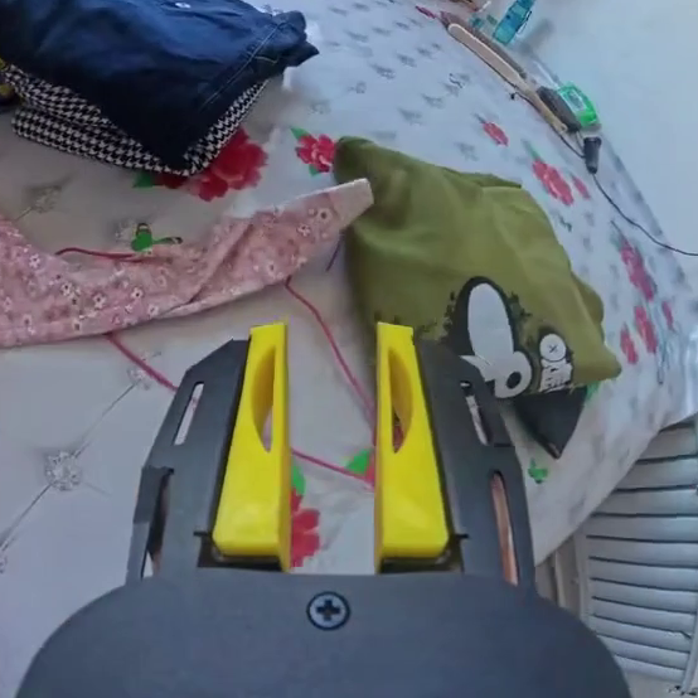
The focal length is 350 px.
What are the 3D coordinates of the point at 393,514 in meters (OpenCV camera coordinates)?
(0.009, 0.032, 0.065)

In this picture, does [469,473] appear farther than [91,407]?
No

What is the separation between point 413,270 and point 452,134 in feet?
1.340

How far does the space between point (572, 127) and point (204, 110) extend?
1114mm

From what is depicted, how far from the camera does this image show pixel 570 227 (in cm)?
64.0

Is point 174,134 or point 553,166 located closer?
point 174,134

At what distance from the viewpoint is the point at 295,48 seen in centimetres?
31.5

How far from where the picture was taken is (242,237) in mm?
314

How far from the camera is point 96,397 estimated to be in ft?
0.783

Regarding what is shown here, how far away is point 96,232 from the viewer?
0.888 ft

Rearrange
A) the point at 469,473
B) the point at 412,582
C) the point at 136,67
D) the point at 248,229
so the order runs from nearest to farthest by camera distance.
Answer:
the point at 412,582 < the point at 469,473 < the point at 136,67 < the point at 248,229

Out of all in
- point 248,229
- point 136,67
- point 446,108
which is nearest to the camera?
point 136,67

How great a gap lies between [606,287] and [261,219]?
714 mm

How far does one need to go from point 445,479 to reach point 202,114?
11.59 inches

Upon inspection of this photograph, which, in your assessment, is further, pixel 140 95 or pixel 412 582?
pixel 140 95

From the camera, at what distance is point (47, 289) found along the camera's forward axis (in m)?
0.237

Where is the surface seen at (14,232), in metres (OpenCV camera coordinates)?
(-0.318, -0.110, 0.232)

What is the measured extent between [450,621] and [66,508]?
29.5cm

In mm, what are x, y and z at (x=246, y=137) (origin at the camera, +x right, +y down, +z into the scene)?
(-121, -256, 372)

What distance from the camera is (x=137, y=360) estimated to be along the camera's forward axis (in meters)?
0.262

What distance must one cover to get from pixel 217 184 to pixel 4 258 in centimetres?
23.2

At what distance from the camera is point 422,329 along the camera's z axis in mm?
315

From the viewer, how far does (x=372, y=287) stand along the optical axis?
333 millimetres
